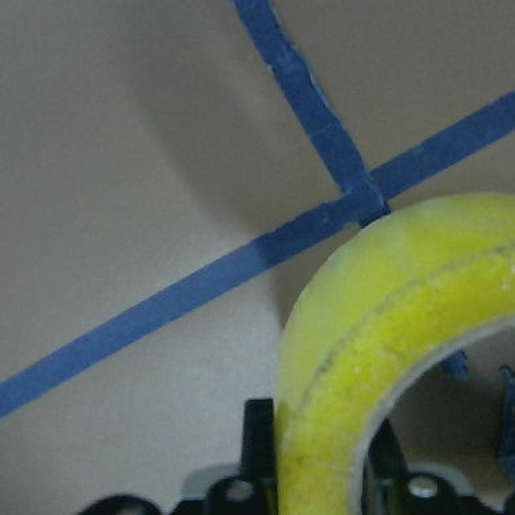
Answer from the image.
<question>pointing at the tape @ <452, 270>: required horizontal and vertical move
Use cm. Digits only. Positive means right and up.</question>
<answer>[2.4, 5.2]</answer>
